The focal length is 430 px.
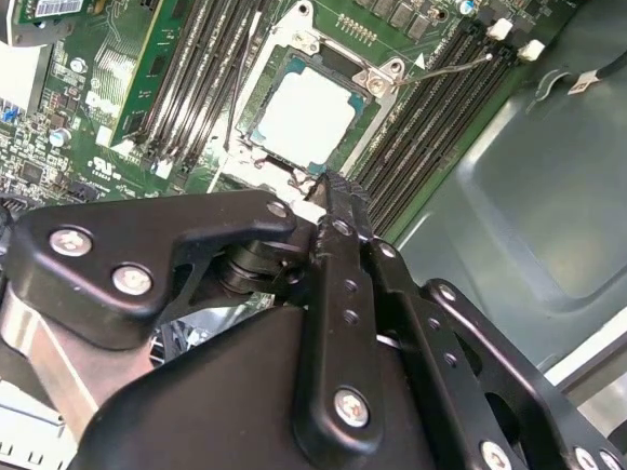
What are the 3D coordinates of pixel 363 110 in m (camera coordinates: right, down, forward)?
(0.028, -0.069, 0.236)

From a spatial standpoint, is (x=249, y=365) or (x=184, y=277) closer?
(x=249, y=365)

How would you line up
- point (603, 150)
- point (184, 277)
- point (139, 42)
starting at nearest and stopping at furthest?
1. point (184, 277)
2. point (603, 150)
3. point (139, 42)

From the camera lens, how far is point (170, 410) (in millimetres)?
56

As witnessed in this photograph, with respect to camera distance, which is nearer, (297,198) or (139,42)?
(139,42)

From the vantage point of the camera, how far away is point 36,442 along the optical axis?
265mm

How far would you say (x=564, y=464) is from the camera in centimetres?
8.0

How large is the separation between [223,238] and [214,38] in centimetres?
15.9

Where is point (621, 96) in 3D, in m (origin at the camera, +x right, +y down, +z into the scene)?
(0.121, -0.054, 0.167)

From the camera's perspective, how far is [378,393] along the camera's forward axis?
68 millimetres

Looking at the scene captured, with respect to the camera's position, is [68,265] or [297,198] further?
[297,198]

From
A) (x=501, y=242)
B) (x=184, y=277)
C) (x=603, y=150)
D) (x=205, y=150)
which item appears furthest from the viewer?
(x=205, y=150)

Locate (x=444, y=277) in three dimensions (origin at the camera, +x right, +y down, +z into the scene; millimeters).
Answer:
(67, 21, 219)

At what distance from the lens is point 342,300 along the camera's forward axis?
3.38 inches

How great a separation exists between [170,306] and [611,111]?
0.179 meters

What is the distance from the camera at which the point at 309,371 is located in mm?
67

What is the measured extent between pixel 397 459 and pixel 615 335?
0.092 metres

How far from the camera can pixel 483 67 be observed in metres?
0.223

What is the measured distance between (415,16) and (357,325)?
7.25 inches

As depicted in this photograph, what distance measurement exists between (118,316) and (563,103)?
0.210 meters

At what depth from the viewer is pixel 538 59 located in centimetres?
22.2

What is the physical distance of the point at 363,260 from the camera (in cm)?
12.6

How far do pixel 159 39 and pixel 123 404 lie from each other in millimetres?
186
